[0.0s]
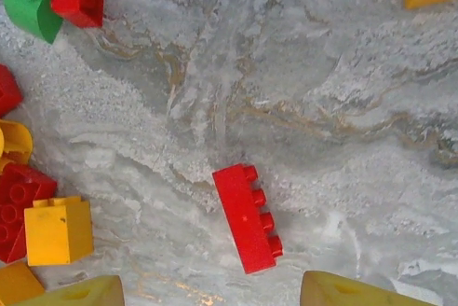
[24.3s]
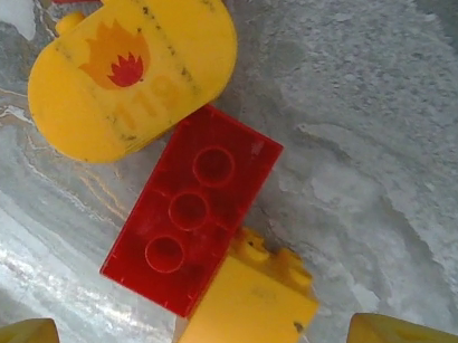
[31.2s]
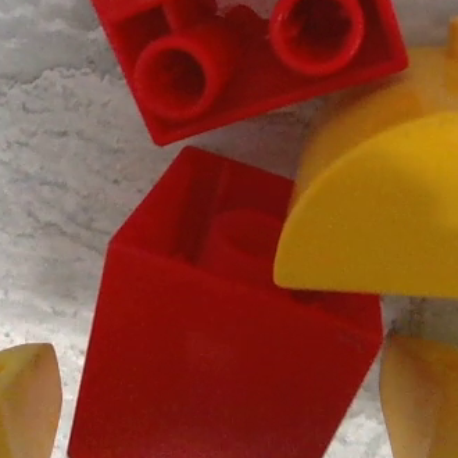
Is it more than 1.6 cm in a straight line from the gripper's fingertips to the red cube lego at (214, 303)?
yes

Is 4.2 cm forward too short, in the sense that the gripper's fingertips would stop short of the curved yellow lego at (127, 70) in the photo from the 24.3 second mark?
yes

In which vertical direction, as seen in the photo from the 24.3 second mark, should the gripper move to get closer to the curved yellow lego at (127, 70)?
up

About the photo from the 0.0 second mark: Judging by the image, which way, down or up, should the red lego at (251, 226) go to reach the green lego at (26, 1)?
up

